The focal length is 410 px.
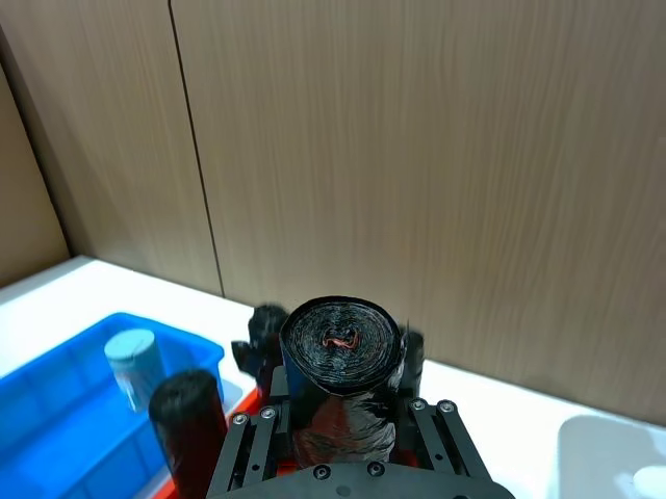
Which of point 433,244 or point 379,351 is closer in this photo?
point 379,351

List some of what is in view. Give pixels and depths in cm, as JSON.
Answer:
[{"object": "pale-lidded tub", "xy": [133, 364], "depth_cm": 41.7}]

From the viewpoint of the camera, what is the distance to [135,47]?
54.1 cm

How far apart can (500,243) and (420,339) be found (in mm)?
176

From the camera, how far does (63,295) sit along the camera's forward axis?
696 mm

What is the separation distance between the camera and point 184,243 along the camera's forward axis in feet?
2.163

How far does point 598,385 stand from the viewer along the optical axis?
1.383ft

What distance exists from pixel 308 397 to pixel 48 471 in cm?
40.9

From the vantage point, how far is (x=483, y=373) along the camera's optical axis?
487 mm

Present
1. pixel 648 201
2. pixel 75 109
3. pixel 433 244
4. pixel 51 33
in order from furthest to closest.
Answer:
1. pixel 75 109
2. pixel 51 33
3. pixel 433 244
4. pixel 648 201

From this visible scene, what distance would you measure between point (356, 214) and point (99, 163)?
0.474 metres

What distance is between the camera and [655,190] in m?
0.331

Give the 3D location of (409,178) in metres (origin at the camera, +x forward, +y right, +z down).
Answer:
(0.432, 0.083, -0.076)

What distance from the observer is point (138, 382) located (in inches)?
16.84

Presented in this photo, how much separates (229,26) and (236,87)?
66 millimetres

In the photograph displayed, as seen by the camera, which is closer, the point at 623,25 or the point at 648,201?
the point at 623,25

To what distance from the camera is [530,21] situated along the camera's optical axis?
32.7 cm

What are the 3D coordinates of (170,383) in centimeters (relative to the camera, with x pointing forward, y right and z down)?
(26.0, -10.2, 8.5)
